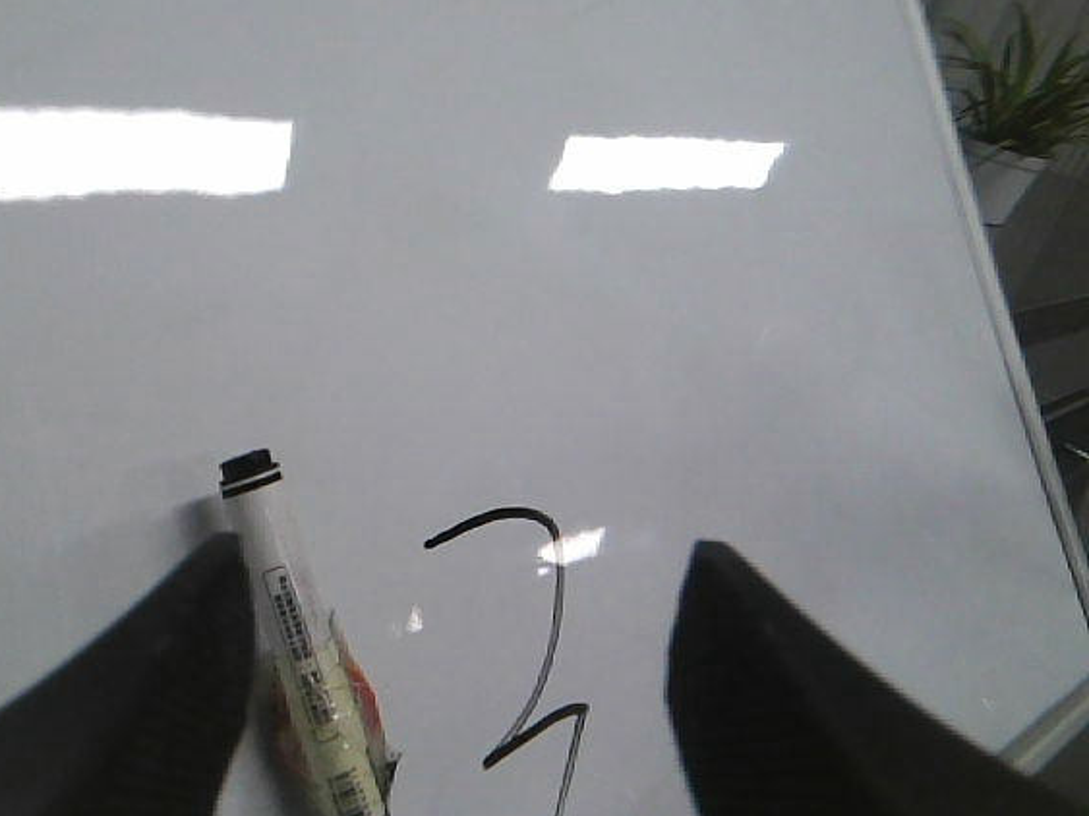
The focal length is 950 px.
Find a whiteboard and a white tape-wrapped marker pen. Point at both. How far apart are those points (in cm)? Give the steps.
Whiteboard: at (765, 370), depth ≈ 41.1 cm
White tape-wrapped marker pen: at (291, 617), depth ≈ 23.5 cm
Offset across the image ≈ 17.9 cm
Depth offset = 41.1 - 23.5 = 17.6 cm
Straight-line distance = sqrt(offset across the image^2 + depth offset^2) = sqrt(17.9^2 + 17.6^2) = 25.1 cm
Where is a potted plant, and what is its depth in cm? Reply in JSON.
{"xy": [1031, 120], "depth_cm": 153.5}
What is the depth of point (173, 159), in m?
0.27
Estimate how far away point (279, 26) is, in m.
0.29
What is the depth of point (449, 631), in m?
0.29
